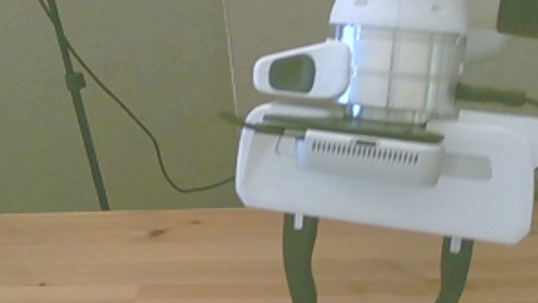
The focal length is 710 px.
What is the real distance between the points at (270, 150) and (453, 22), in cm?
14.2
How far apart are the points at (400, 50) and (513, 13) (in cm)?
12.3
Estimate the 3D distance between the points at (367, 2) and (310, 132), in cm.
9.2
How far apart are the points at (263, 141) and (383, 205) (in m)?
0.091
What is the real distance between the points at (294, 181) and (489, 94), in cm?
13.8
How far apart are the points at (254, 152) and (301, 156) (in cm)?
3.3
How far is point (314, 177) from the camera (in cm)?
47.6
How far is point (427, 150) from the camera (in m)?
0.454
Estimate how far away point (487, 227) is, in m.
0.455
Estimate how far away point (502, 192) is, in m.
0.447
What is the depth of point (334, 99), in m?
0.438
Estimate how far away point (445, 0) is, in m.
0.415
